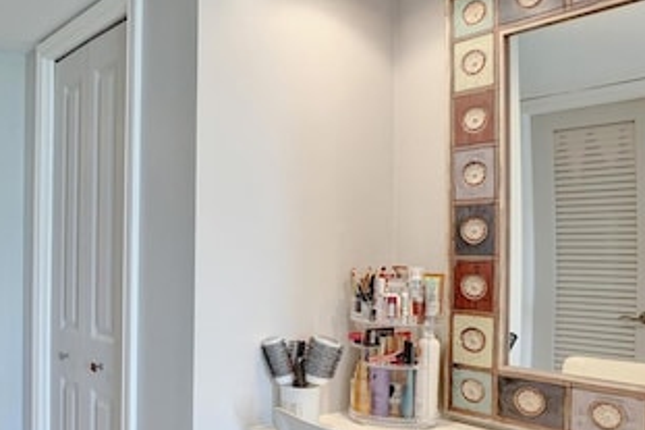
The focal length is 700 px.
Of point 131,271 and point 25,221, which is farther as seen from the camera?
point 25,221

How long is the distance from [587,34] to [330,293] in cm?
93

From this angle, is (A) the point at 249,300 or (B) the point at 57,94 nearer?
(A) the point at 249,300

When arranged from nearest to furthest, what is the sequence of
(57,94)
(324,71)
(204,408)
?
(204,408), (324,71), (57,94)

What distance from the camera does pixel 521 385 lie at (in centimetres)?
197

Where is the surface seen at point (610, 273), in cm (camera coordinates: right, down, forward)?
(69, 15, 188)

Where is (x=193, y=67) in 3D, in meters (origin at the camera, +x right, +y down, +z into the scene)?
(-0.34, -0.38, 1.81)

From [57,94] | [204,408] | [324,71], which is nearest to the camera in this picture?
[204,408]

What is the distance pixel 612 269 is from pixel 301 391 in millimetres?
819

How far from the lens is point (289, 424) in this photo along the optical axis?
1511 mm

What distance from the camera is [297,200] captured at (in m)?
2.01

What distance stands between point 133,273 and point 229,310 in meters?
0.35

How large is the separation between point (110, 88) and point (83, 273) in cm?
64

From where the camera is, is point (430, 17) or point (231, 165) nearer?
point (231, 165)

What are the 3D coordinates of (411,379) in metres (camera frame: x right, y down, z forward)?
(0.24, 0.46, 1.99)

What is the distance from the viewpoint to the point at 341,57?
7.09ft

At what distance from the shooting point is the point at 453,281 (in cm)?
213

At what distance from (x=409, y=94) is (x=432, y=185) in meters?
0.31

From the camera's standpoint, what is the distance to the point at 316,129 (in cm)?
207

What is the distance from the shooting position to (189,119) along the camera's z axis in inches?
71.3

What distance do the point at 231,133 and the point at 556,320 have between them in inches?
38.6

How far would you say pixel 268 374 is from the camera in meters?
1.91

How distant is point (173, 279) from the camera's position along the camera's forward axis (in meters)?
1.84
